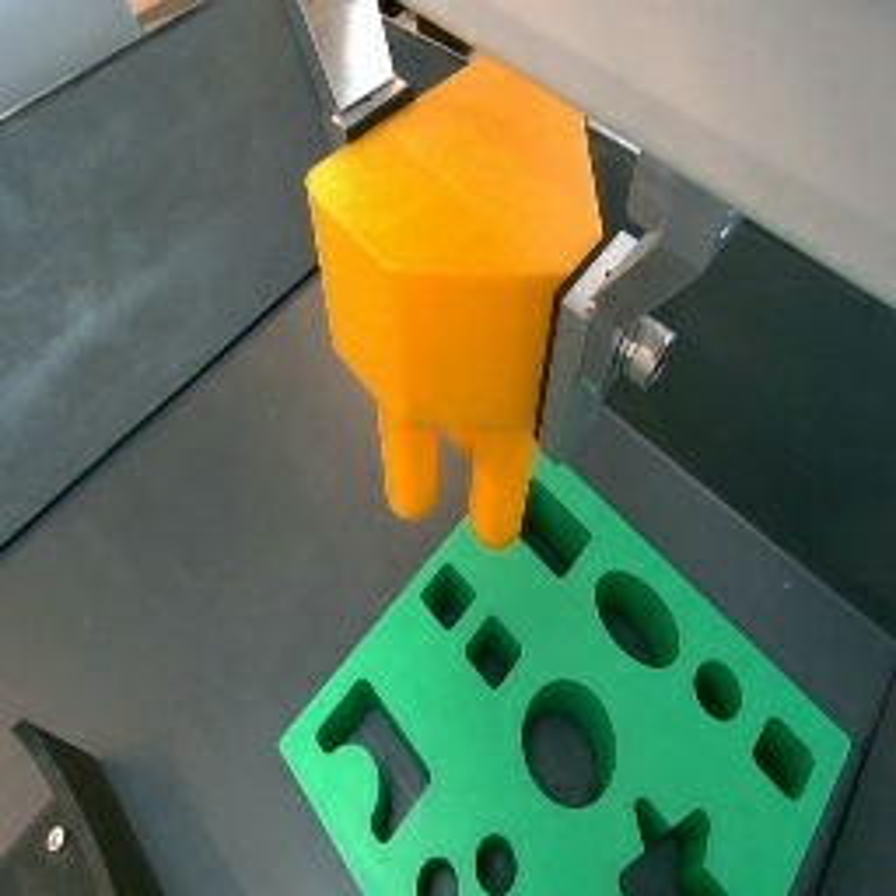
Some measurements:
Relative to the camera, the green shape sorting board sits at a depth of 35.4 cm.
